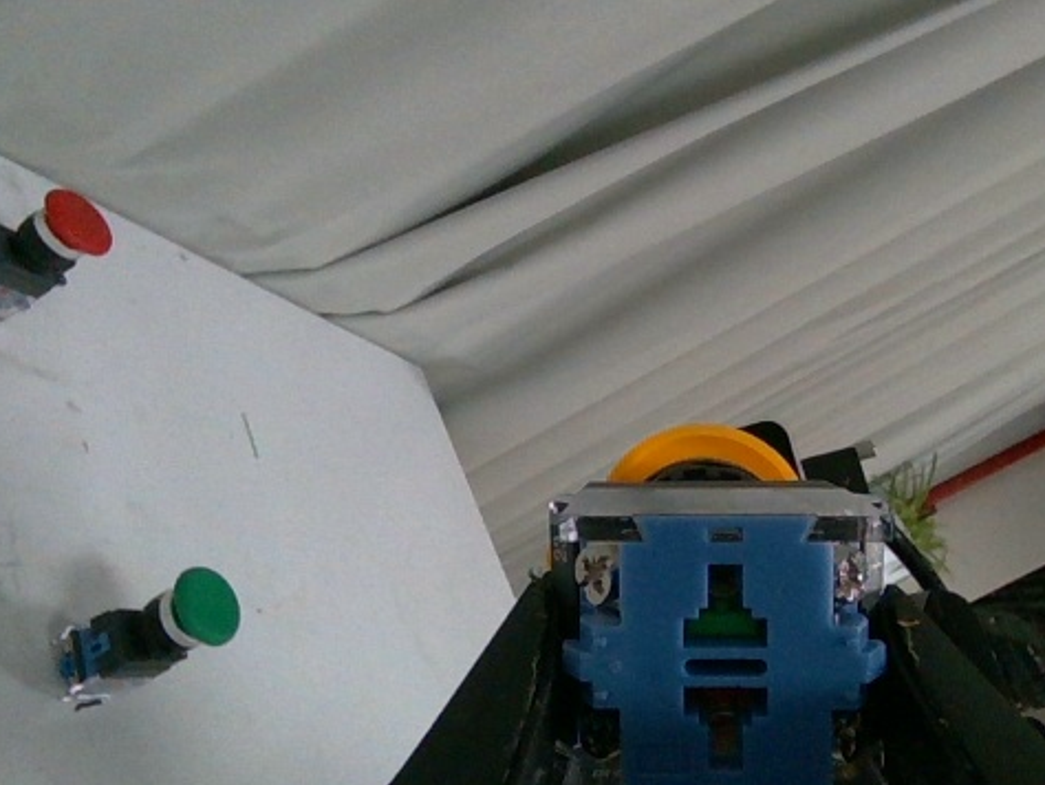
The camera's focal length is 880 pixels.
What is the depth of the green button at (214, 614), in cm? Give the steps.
Actual size ≈ 3.6 cm
Edges: (178, 578), (234, 634)
Size in the image = √((234 - 178)² + (634 - 578)²) = 79 px
Depth = focal length × actual size / size in the image = 880 × 3.6 / 79 = 40.1 cm
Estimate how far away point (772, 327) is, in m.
1.113
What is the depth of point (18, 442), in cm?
43.5
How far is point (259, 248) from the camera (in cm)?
68.1
